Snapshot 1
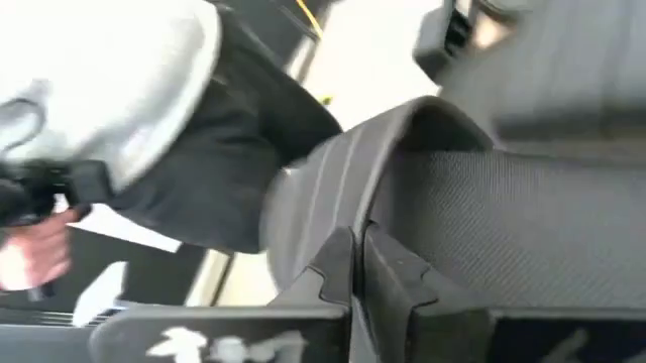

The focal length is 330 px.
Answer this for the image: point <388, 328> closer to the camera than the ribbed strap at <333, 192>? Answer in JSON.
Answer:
{"value": true}
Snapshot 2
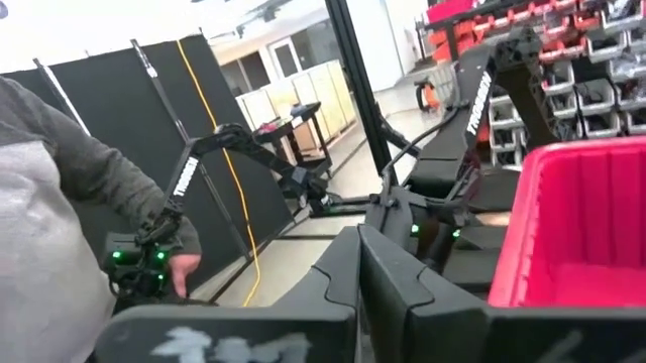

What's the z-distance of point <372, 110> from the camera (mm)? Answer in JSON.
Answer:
{"value_mm": 782}
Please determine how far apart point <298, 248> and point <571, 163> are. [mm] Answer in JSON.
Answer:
{"value_mm": 2471}
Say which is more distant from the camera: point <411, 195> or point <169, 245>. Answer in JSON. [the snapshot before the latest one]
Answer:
{"value": "point <169, 245>"}
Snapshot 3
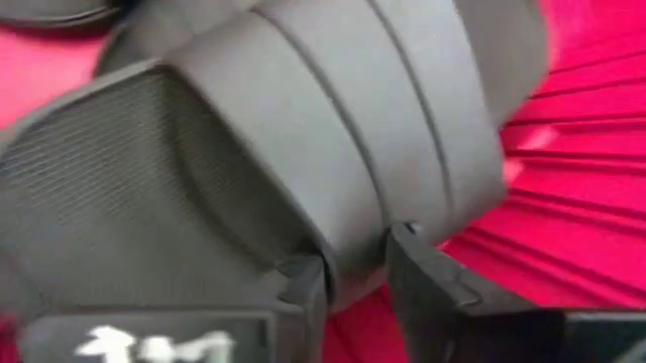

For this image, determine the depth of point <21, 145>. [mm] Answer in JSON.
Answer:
{"value_mm": 98}
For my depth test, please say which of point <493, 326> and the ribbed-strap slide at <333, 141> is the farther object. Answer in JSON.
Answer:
{"value": "ribbed-strap slide at <333, 141>"}
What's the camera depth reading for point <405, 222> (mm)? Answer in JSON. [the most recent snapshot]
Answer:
{"value_mm": 111}
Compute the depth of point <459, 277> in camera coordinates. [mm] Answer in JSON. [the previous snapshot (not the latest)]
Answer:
{"value_mm": 554}
